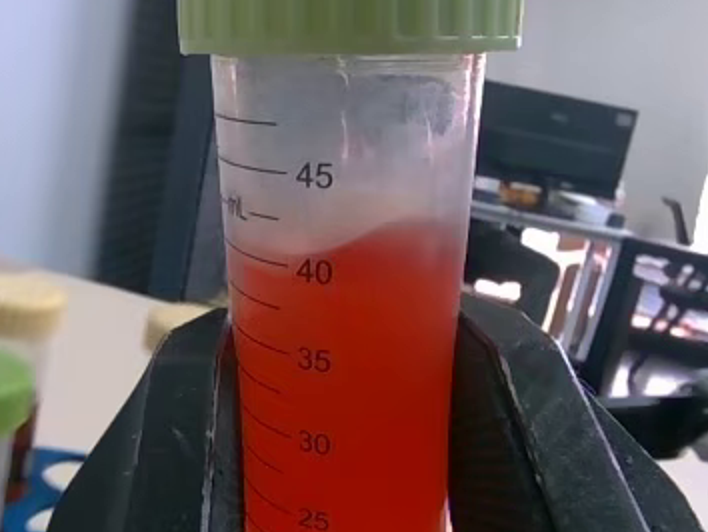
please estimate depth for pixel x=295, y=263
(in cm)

~7.7 centimetres

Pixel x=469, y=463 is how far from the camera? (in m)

~0.082 metres

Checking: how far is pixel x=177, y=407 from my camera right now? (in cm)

~7.1 centimetres

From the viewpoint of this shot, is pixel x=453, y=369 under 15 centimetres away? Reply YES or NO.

YES

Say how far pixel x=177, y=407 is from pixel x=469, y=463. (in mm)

~31 millimetres

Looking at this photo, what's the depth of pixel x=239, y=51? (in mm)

~72 millimetres

